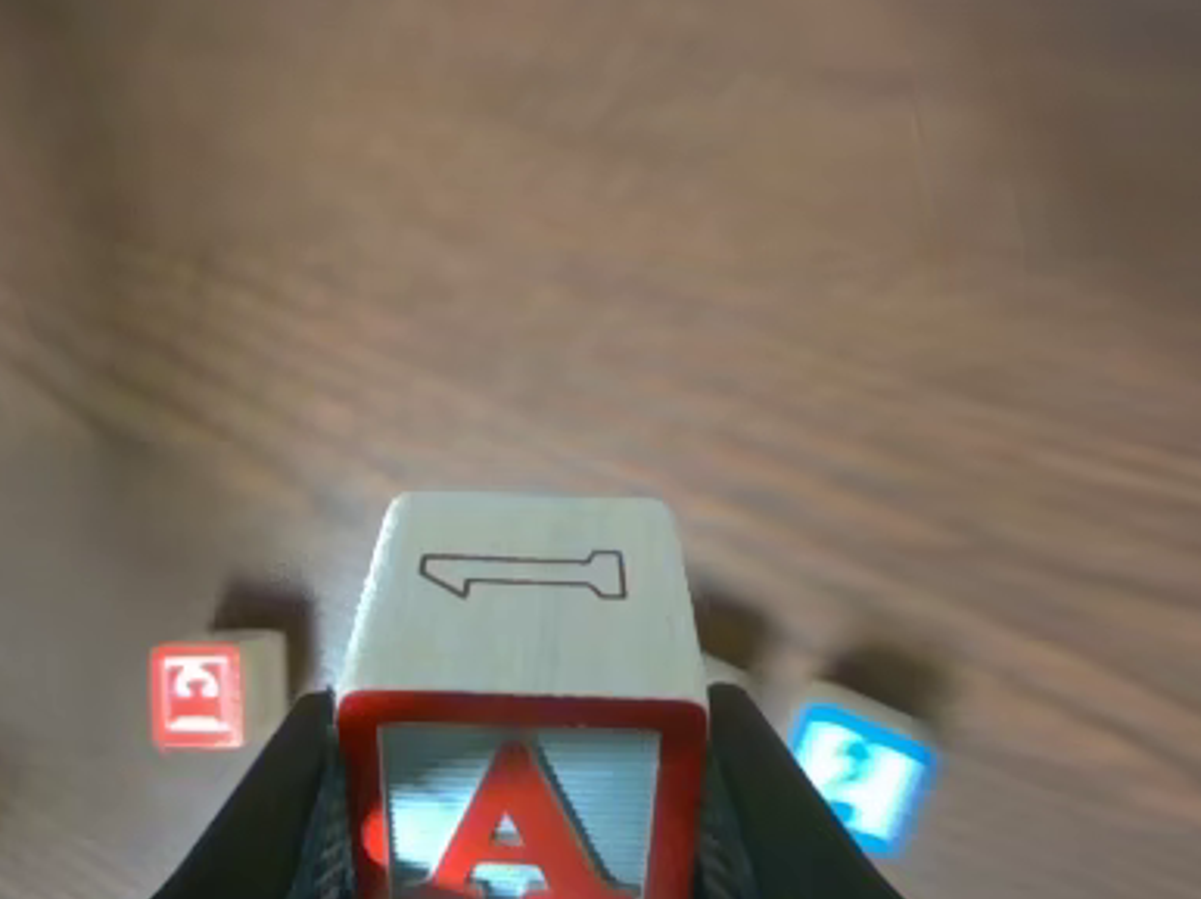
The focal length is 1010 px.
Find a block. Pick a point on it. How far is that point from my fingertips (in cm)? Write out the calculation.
Where the fingertips would meet: at (502, 771), depth ≈ 9.5 cm
Block: at (524, 685), depth ≈ 7.6 cm
Forward = object depth − fingertip depth = 7.6 − 9.5 = -1.9 cm
Right of the fingertips ≈ 0.2 cm
Down from the fingertips ≈ -1.3 cm
Straight-line distance = √(forward² + right² + down²) = √((-1.9)² + 0.2² + (-1.3)²) = 2.3 cm
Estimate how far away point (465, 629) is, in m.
0.083
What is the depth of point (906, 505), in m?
0.279
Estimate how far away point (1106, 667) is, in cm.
26.3
